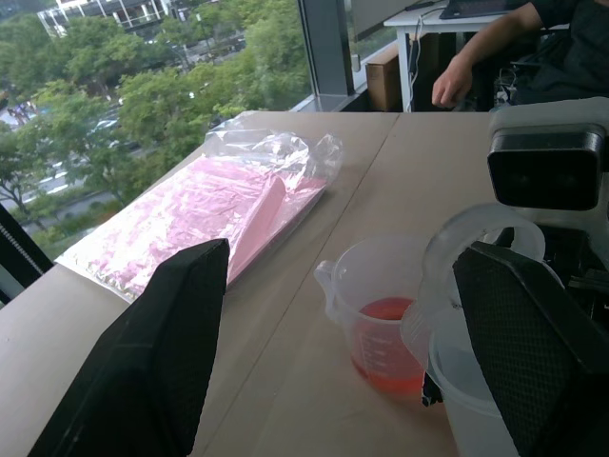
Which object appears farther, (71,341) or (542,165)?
(71,341)

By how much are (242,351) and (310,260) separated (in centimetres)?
13.0

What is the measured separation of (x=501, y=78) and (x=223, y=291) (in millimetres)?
1099

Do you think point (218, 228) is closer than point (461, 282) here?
No

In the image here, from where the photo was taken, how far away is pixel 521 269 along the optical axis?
2.97 inches

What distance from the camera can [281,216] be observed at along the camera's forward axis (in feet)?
1.623

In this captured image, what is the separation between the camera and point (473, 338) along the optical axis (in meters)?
0.093

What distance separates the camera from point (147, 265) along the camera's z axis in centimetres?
46.5

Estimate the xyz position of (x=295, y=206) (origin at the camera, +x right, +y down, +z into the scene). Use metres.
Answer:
(-0.020, -0.030, 0.508)

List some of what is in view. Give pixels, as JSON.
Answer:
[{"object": "taller cup", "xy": [377, 314]}]

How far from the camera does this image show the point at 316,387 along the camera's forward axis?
316 millimetres

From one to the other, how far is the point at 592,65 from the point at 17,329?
116.5 cm

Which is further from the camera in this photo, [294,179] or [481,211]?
[294,179]

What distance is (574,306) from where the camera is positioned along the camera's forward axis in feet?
0.215

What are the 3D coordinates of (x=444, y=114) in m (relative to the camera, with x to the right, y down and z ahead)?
(0.242, -0.205, 0.684)

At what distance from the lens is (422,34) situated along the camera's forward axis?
1182 mm

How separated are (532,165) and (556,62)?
0.988 metres

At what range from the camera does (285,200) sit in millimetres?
525
